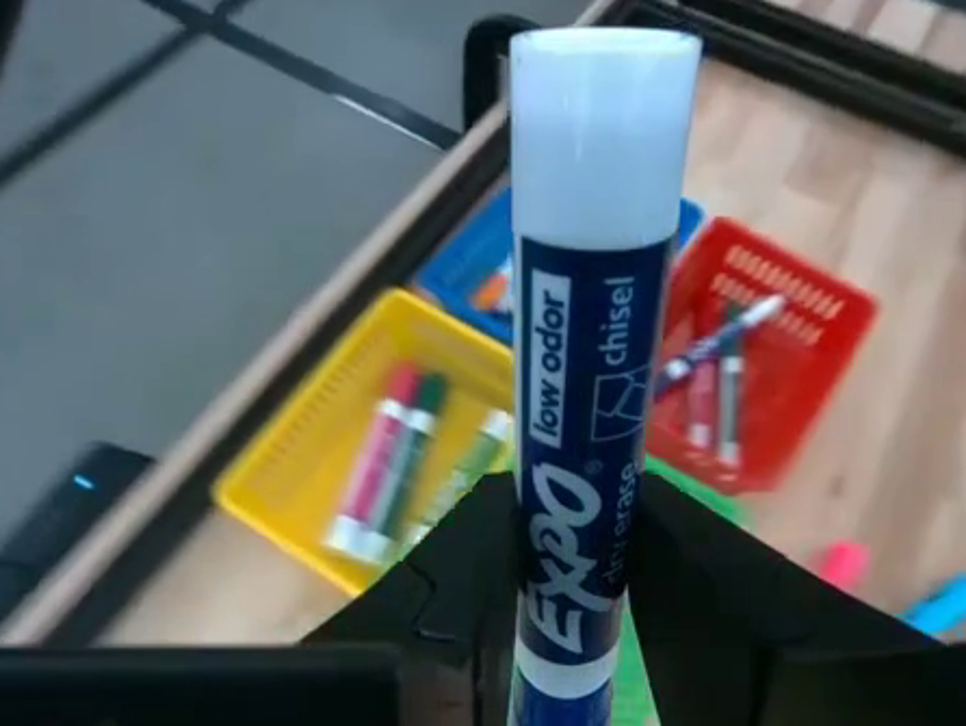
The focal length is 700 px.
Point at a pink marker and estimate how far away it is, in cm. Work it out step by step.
Pixel: (373, 458)
Endpoints: (340, 548), (411, 365)
Size in pixels = sqrt((411 - 340)^2 + (548 - 365)^2) = 196 px
Actual size: about 11.7 cm
Depth = focal length * actual size / size in pixels = 700 * 11.7 / 196 = 41.8 cm
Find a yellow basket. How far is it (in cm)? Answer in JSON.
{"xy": [282, 480], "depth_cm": 38.4}
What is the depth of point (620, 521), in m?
0.09
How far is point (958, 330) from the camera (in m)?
0.47
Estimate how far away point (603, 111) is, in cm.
6.6
